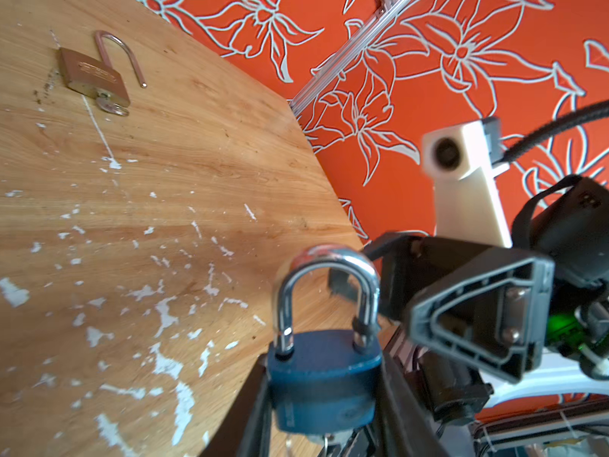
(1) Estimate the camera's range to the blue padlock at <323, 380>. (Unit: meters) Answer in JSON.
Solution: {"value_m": 0.078}
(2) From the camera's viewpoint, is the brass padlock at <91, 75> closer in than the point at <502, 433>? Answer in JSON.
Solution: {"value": true}
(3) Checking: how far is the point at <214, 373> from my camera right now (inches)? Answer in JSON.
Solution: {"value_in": 9.8}
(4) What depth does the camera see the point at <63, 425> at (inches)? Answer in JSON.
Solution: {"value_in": 6.7}
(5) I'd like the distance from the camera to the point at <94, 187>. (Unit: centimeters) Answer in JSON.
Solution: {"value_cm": 25.4}
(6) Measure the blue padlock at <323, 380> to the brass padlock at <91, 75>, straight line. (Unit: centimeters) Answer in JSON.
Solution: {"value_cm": 37.8}
